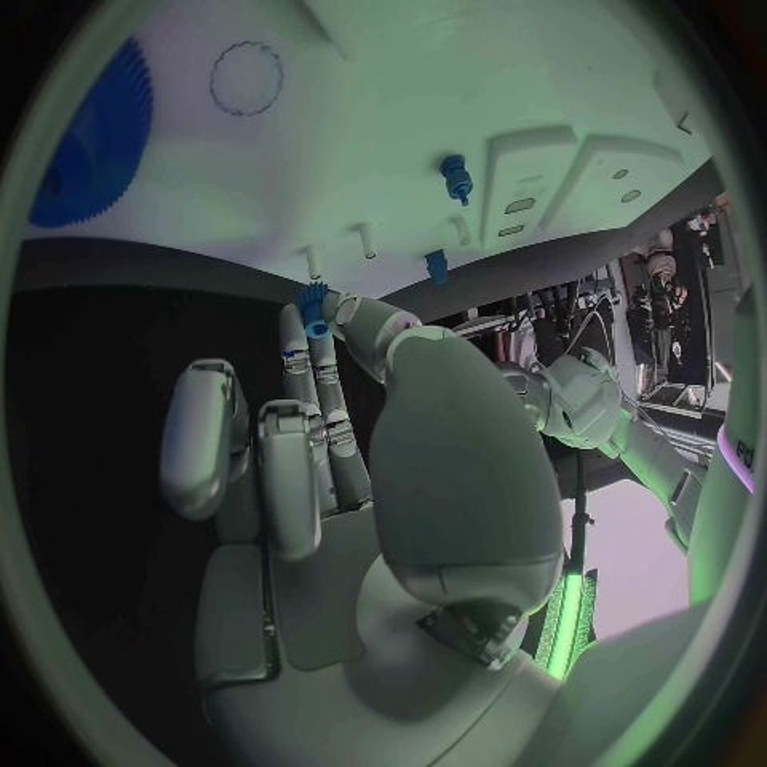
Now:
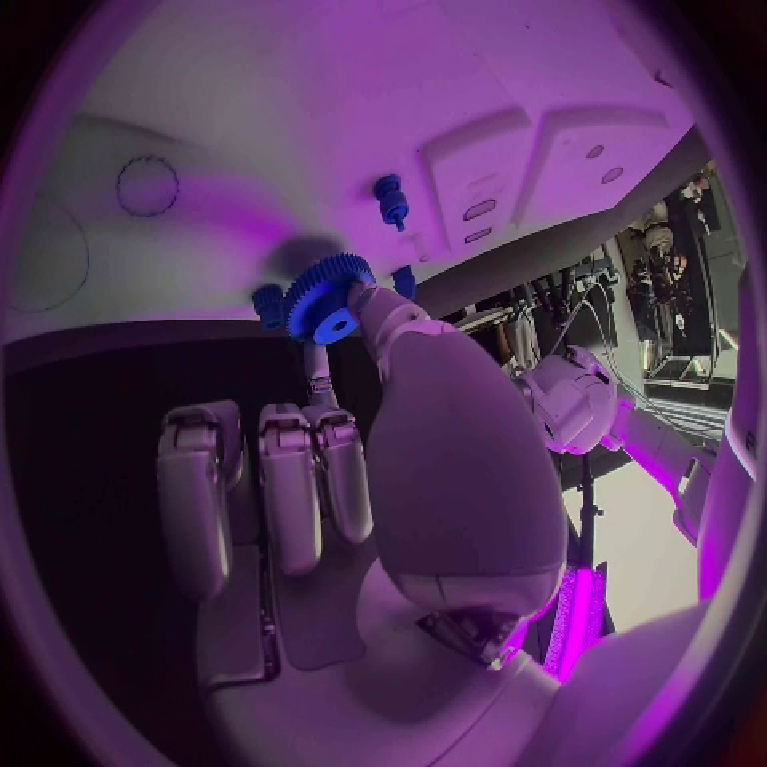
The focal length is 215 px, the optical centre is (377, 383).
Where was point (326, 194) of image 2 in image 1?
[403, 156]
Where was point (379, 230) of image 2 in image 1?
[431, 209]
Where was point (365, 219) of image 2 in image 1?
[424, 192]
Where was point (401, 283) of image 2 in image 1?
[434, 266]
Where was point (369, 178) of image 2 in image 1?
[441, 153]
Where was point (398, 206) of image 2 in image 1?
[464, 184]
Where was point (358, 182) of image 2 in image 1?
[430, 155]
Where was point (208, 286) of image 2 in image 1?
[257, 225]
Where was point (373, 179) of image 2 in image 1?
[443, 155]
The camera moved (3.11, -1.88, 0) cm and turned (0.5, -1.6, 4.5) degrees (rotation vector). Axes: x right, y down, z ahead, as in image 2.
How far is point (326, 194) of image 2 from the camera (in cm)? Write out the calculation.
Match in image 1: (403, 156)
Lens distortion: too large to triangulate
Depth by eye ≈ 8.3 cm
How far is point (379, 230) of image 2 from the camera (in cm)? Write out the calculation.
Match in image 1: (431, 209)
Lens distortion: too large to triangulate
Depth by eye ≈ 12.5 cm
